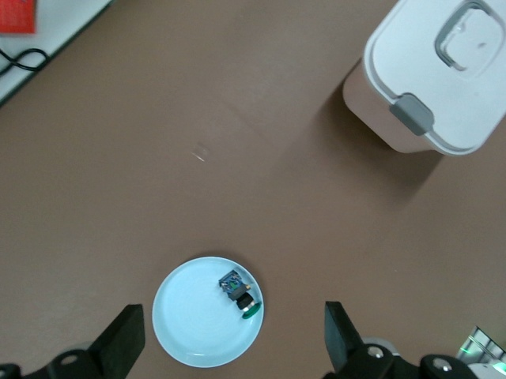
State the gripper-frame displacement from the fingertips to the light blue plate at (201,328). Answer: 8.3 cm left; 19.9 cm down; 34.0 cm forward
